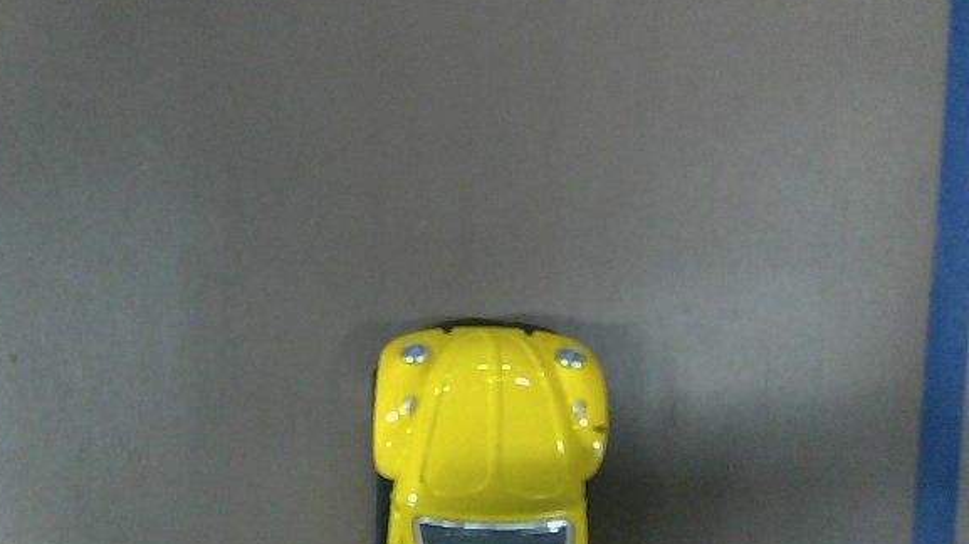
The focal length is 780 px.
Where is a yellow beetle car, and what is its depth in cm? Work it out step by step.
Position in the image: (489, 435)
Opposite edges: (388, 525), (585, 525)
Size in the image = 585 - 388 = 197 px
Real size: about 3.8 cm
Distance from the camera = focal length * real size / size in the image = 780 * 3.8 / 197 = 15.0 cm
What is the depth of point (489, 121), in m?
0.174
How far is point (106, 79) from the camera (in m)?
0.172
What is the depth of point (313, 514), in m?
0.183
